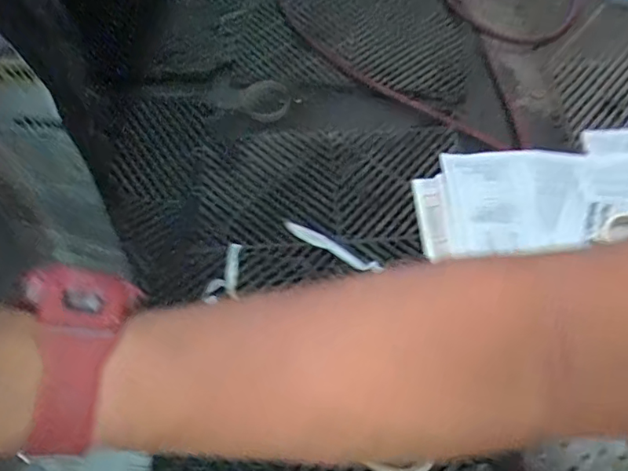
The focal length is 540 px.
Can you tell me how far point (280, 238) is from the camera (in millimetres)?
751

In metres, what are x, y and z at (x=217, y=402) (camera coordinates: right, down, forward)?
(-0.038, 0.067, 0.217)

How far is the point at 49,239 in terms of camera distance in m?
0.362

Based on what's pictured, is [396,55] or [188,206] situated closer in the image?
[188,206]

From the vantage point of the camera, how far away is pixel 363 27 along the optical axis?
3.088ft

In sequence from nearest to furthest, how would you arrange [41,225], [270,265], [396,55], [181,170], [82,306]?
[82,306]
[41,225]
[270,265]
[181,170]
[396,55]

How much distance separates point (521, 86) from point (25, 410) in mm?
992

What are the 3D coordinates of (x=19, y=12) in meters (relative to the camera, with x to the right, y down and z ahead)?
(-0.436, -0.330, 0.804)

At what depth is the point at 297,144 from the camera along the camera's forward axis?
2.748ft

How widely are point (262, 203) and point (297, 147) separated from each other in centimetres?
11.6

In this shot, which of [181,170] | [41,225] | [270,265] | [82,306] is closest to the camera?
[82,306]

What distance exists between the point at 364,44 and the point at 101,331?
2.802ft

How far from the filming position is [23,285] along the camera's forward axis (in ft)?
0.721

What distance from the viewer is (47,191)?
1.050ft

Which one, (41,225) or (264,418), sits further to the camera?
(41,225)

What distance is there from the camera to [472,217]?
29.50 inches

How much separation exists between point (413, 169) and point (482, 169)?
9.9 cm

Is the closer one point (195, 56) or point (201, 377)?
point (201, 377)

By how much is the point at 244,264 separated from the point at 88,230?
0.386m

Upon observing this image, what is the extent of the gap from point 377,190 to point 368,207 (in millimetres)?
35

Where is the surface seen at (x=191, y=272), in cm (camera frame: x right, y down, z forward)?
(-16.1, 4.8, 71.8)

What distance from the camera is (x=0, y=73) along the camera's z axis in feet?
0.769

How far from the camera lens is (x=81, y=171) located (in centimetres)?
29.4
